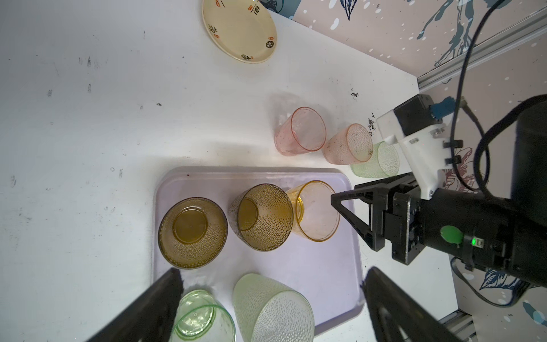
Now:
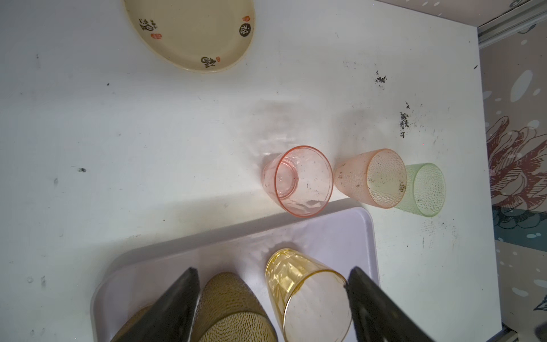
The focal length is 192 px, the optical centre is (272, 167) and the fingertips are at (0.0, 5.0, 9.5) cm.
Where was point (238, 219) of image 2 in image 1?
[257, 163]
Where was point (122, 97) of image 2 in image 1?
[190, 66]
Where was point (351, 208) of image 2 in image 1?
[335, 173]
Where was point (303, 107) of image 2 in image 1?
[304, 100]
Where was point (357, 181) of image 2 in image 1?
[340, 143]
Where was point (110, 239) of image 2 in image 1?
[170, 155]
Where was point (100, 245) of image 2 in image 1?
[162, 157]
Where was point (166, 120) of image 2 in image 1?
[216, 86]
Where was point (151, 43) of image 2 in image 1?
[214, 38]
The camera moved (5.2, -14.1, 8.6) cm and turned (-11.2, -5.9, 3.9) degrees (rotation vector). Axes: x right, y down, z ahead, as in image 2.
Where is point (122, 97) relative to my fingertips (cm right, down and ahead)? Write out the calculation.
Same point in image 1: (190, 66)
Lens distortion: small
Corrected for the turn = (190, 66) rotated by (11.2, 5.9, -3.9) degrees = (195, 24)
Parallax in x = 195 - 122 = 73 px
Pixels from centre = 195 - 272 = -77 px
Depth = (focal length * move right - pixels from centre * move ahead) / parallax = (192 * 5.2 - (-77) * 8.6) / 73 = (998.4 - (-662.2)) / 73 = 1660.6 / 73 = 22.7 cm
Right of the camera: about -17.7 cm
Down from the camera: about -7.7 cm
From the fingertips = (right, down, depth) - fingertips = (-17.7, -7.7, 22.7) - (0.0, 5.0, 9.5) = (-17.7, -12.7, 13.2) cm
Between the fingers? no
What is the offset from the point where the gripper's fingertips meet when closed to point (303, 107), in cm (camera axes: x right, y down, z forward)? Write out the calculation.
Same point in image 1: (304, 100)
Lens distortion: small
Corrected for the turn = (304, 100) rotated by (11.2, 5.9, -3.9) degrees = (322, 49)
Parallax in y = 49 - 107 = -58 px
Pixels from centre = 49 - 167 = -118 px
Depth = (focal length * move down - pixels from centre * move ahead) / parallax = (192 * (-14.1) - (-118) * 8.6) / (-58) = (-2707.2 - (-1014.8)) / (-58) = -1692.4 / (-58) = 29.2 cm
Right of the camera: about 4.8 cm
Down from the camera: about -8.5 cm
From the fingertips = (right, down, depth) - fingertips = (4.8, -8.5, 29.2) - (0.0, 5.0, 9.5) = (4.8, -13.5, 19.7) cm
Between the fingers? no
